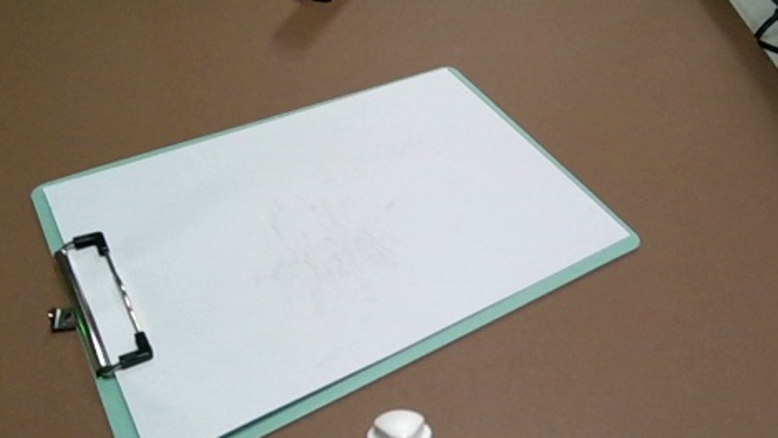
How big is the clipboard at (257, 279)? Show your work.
Physical span ≈ 30.7 cm
Edges: (83, 343), (564, 169)
Apparent span = sqrt((564 - 83)^2 + (343 - 169)^2) = 512 px
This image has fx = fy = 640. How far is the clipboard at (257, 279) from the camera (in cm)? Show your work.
Distance from the camera = focal length * physical span / apparent span = 640 * 30.7 / 512 = 38.4 cm
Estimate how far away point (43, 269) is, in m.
0.352
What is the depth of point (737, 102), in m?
0.523
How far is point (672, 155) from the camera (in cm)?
46.8
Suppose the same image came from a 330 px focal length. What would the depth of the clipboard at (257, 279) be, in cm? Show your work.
Distance from the camera = focal length * physical span / apparent span = 330 * 30.7 / 512 = 19.8 cm
